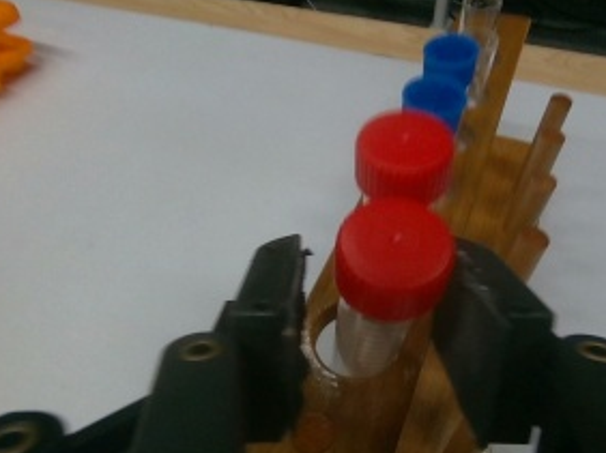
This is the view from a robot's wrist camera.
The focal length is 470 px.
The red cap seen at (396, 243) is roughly 1.6 cm across.
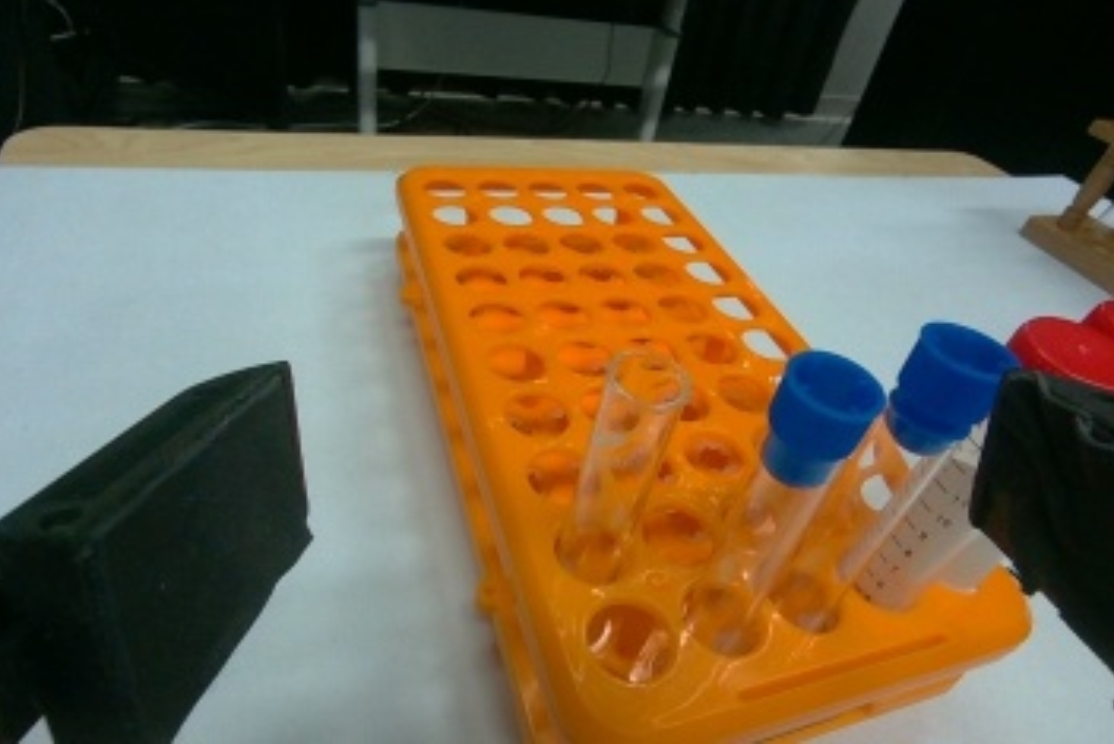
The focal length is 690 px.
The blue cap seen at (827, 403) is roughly 1.4 cm across.
